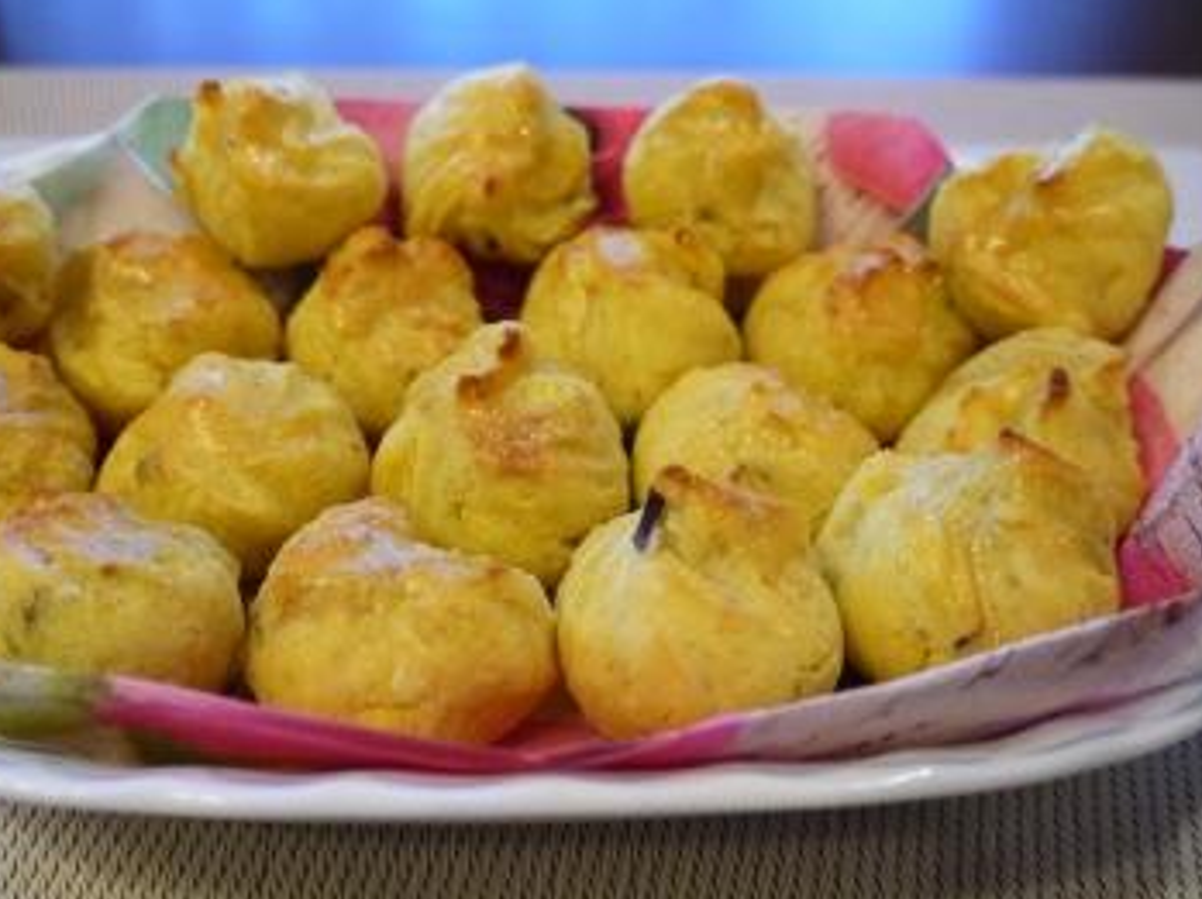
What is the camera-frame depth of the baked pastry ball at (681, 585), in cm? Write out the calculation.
Edges: (554, 608), (838, 608)
Real span across the line of sight ~ 4.4 cm
Apparent span = 838 - 554 = 284 px
Focal length ~ 1250 px
Depth = focal length * real span / apparent span = 1250 * 4.4 / 284 = 19.4 cm
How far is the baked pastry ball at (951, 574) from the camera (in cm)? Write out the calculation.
Edges: (831, 585), (1107, 511)
Real span across the line of sight ~ 4.6 cm
Apparent span = sqrt((1107 - 831)**2 + (585 - 511)**2) = 286 px
Depth = focal length * real span / apparent span = 1250 * 4.6 / 286 = 20.1 cm
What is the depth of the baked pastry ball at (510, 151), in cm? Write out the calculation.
Edges: (509, 65), (509, 261)
Real span across the line of sight ~ 4.6 cm
Apparent span = 261 - 65 = 196 px
Depth = focal length * real span / apparent span = 1250 * 4.6 / 196 = 29.3 cm
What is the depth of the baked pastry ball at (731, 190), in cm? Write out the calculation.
Edges: (734, 78), (735, 278)
Real span across the line of sight ~ 4.7 cm
Apparent span = sqrt((735 - 734)**2 + (278 - 78)**2) = 200 px
Depth = focal length * real span / apparent span = 1250 * 4.7 / 200 = 29.4 cm
